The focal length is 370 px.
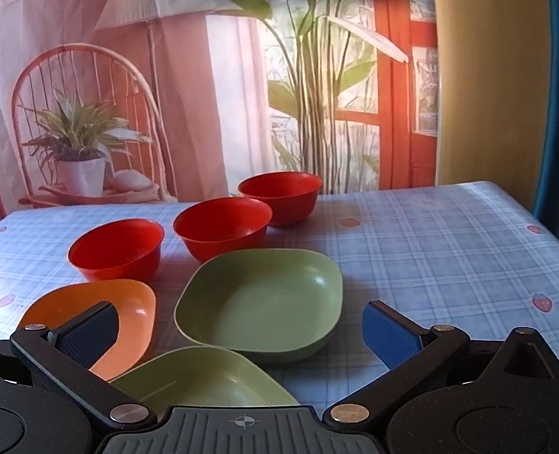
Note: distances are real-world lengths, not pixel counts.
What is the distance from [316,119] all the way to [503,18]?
1.427 ft

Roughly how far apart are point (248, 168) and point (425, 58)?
38.5 centimetres

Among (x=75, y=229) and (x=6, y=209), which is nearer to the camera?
(x=75, y=229)

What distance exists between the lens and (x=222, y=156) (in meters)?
0.708

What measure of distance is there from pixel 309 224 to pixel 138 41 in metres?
0.460

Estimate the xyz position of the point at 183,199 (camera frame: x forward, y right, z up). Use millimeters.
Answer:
(768, -200, 57)

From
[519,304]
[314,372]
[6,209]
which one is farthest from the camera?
[6,209]

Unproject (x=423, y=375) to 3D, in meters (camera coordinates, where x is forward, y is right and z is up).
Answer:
(0.071, 0.031, -0.031)

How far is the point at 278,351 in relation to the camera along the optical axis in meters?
0.279

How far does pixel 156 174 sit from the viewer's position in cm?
74.4

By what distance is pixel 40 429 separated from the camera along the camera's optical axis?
4.6 centimetres

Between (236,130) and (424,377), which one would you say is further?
(236,130)

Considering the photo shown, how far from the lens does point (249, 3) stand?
557 mm

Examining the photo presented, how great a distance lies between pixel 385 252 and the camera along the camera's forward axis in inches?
17.38

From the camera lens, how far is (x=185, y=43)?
0.602 m

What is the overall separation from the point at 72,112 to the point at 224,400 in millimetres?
695

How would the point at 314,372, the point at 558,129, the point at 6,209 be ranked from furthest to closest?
the point at 6,209 → the point at 558,129 → the point at 314,372

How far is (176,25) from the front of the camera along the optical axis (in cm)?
58.5

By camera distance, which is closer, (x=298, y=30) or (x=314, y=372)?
(x=314, y=372)

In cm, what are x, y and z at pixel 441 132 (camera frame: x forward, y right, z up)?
(62.7, 29.7, 16.8)

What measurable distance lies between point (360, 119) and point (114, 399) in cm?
63.4

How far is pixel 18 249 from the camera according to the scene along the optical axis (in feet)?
1.669

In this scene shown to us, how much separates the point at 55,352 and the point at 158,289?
351mm
